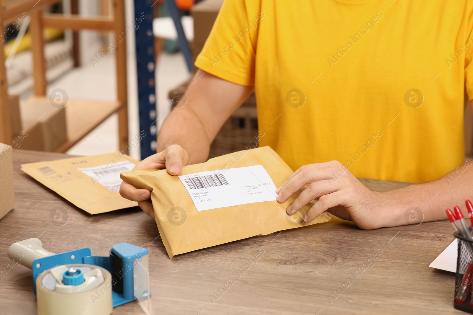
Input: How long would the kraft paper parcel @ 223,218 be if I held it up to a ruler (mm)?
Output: 289
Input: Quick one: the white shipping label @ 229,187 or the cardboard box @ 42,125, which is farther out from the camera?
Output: cardboard box
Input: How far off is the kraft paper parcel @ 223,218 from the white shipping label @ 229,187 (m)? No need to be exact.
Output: 0.06
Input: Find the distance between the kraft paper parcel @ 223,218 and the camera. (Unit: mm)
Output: 1026
